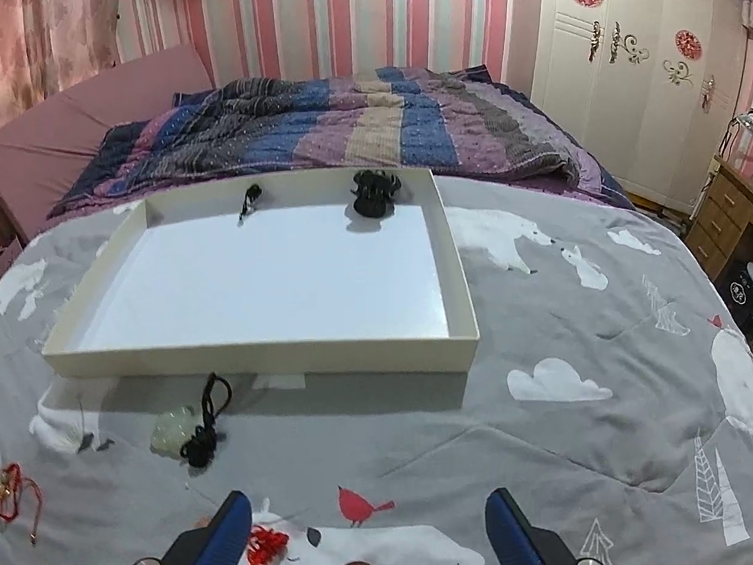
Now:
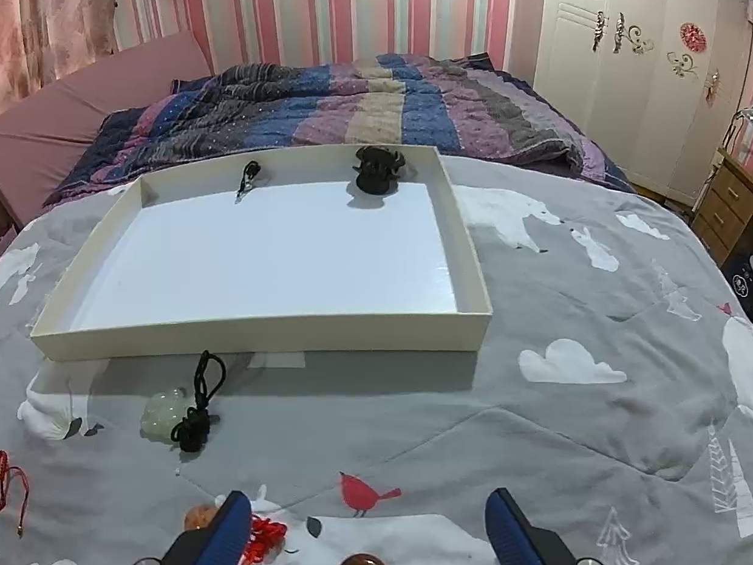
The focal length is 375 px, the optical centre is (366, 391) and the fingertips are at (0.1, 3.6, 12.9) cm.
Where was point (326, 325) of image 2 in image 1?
[325, 350]
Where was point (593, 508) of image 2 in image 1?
[577, 519]
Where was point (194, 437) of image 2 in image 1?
[203, 453]
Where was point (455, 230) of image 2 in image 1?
[448, 255]
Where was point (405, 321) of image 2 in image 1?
[399, 345]
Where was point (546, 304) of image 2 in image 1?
[536, 325]
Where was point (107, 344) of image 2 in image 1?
[117, 364]
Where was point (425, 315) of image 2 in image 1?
[418, 340]
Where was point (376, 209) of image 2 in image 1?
[373, 233]
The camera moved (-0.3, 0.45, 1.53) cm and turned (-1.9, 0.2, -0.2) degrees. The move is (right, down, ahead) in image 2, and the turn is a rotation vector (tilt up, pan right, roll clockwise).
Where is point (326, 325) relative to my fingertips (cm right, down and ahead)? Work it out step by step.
Match in image 1: (325, 350)
Lens distortion: small
Without the rotation = (325, 350) rotated by (1.9, -0.2, 0.2) degrees = (324, 337)
Shift in y = 337 - 325 = 12 px
Pixels from centre = 337 - 391 = -54 px
Depth = (focal length * move down - pixels from centre * move ahead) / shift = (375 * 0.45 - (-54) * 1.53) / 12 = (168.75 - (-82.62)) / 12 = 251.37 / 12 = 20.9 cm
Right of the camera = (x - centre x) * depth / focal length = (326 - 366) * 20.9 / 375 = -2.2 cm
Down from the camera = (y - centre y) * depth / focal length = (325 - 391) * 20.9 / 375 = -3.7 cm
Offset = (right, down, depth) - fingertips = (-2.2, -3.7, 20.9) - (0.1, 3.6, 12.9) = (-2.3, -7.3, 8.0) cm
Would closing now pinch that exact spot? no
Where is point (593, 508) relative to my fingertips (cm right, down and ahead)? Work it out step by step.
Match in image 1: (577, 519)
Lens distortion: too large to triangulate
Depth by eye ≈ 17.0 cm
Right of the camera ≈ 12.4 cm
Down from the camera ≈ 6.4 cm
Offset = (right, down, depth) - fingertips = (12.4, 6.4, 17.0) - (0.1, 3.6, 12.9) = (12.3, 2.8, 4.1) cm
Would closing now pinch that exact spot? no
